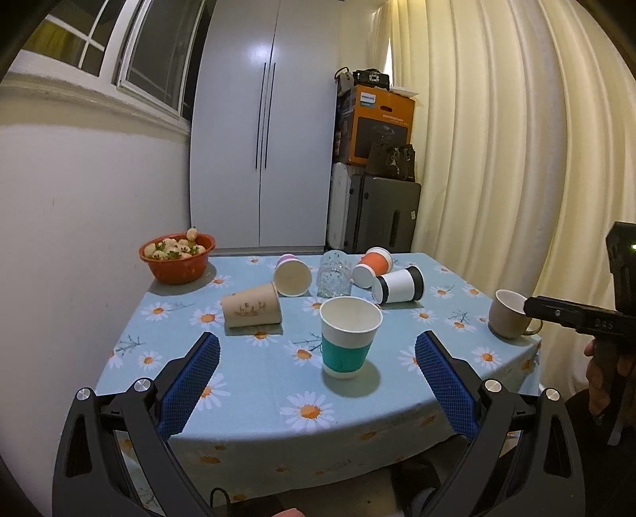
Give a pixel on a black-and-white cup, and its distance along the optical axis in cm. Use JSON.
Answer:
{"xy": [398, 285], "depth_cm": 45.4}

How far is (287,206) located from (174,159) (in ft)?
2.812

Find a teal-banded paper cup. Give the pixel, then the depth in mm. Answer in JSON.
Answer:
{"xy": [349, 336], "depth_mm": 255}

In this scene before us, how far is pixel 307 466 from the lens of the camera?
0.838 ft

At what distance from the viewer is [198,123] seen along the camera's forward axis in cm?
130.5

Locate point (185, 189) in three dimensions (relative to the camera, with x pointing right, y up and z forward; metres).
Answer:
(-0.926, 0.536, 1.471)

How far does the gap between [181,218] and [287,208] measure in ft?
2.464

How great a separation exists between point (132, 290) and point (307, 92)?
1594 millimetres

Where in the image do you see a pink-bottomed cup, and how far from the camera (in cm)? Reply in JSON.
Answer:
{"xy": [293, 275], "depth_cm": 46.9}

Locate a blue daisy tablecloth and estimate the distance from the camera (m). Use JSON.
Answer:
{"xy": [254, 382], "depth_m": 0.277}

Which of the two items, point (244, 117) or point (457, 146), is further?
point (244, 117)

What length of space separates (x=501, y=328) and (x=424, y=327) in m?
0.163

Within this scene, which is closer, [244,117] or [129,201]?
[129,201]

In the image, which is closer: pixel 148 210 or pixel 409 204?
pixel 148 210

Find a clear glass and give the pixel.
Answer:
[335, 275]

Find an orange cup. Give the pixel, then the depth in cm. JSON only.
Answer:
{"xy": [372, 267], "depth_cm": 52.0}

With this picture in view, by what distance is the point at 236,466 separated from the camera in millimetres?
216

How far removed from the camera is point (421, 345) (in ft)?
0.337

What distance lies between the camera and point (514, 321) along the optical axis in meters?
0.338

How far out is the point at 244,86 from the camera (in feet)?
4.201

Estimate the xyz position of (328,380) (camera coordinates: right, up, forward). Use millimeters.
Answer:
(12, -147, 292)

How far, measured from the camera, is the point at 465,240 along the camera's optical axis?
1.083m

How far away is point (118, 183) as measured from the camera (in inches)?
23.81
